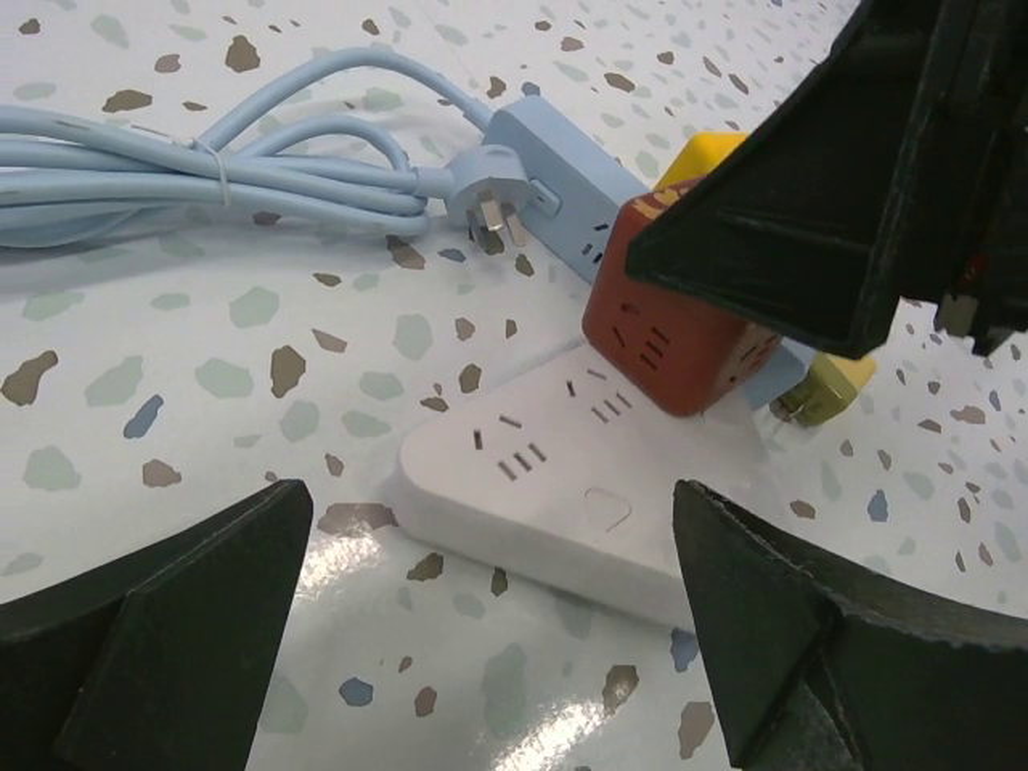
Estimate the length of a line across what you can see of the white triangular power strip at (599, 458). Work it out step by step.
Physical span ~ 7.7 cm
Edges: (557, 587), (626, 380)
Span in the image = sqrt((626 - 557)**2 + (587 - 380)**2) = 218 px
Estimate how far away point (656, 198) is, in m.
0.202
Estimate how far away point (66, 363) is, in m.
0.193
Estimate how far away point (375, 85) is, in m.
0.303
